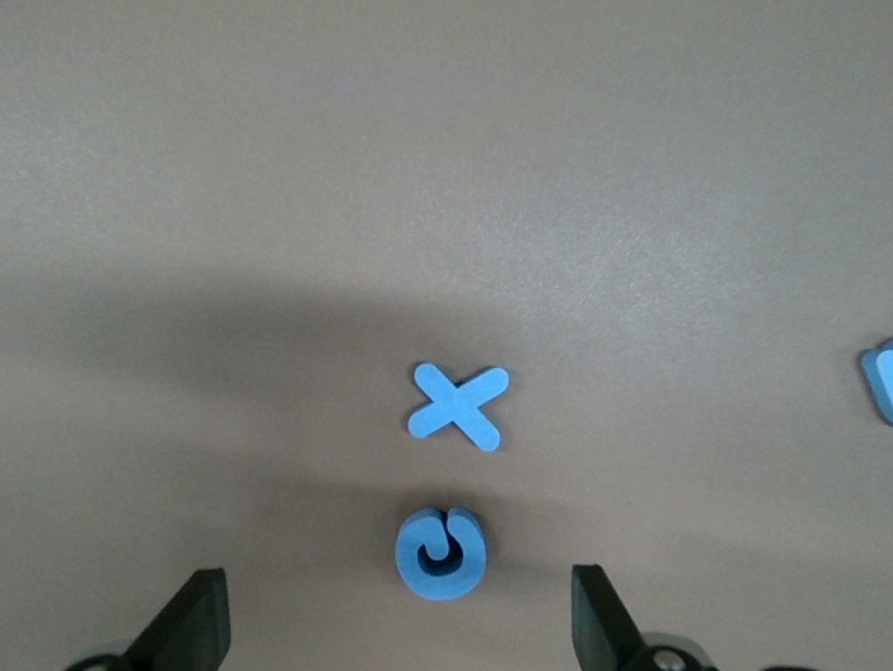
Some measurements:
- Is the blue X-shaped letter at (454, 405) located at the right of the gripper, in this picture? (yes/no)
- yes
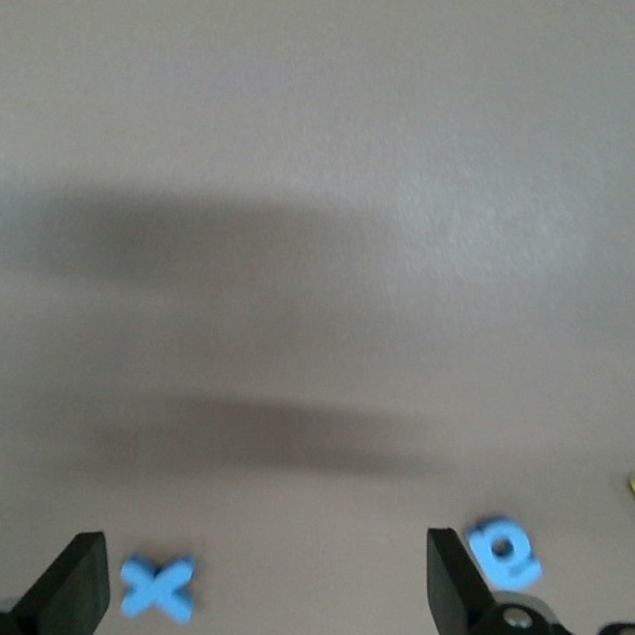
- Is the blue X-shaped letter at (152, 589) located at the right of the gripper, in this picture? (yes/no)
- no
